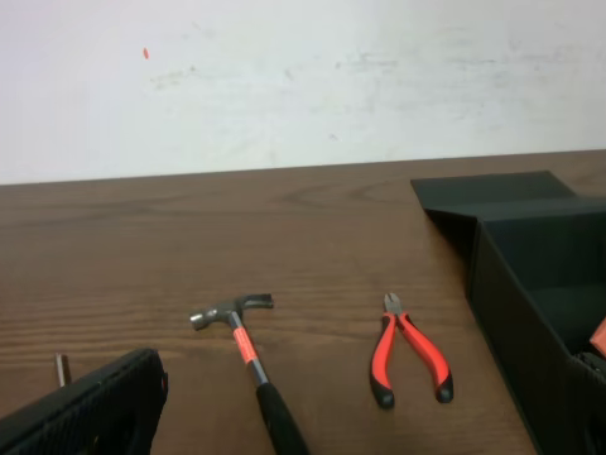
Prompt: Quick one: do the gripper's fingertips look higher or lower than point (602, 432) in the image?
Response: higher

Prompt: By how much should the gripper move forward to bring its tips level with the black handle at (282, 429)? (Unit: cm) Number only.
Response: 10.1

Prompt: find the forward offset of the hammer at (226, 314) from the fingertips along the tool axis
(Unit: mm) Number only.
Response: 204

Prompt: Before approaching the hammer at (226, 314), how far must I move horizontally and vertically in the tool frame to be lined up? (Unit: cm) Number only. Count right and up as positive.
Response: [-11.6, -14.2]

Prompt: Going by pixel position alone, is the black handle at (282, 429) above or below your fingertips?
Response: below

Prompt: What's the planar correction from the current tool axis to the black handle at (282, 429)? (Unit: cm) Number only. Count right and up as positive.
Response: [-5.1, -14.9]

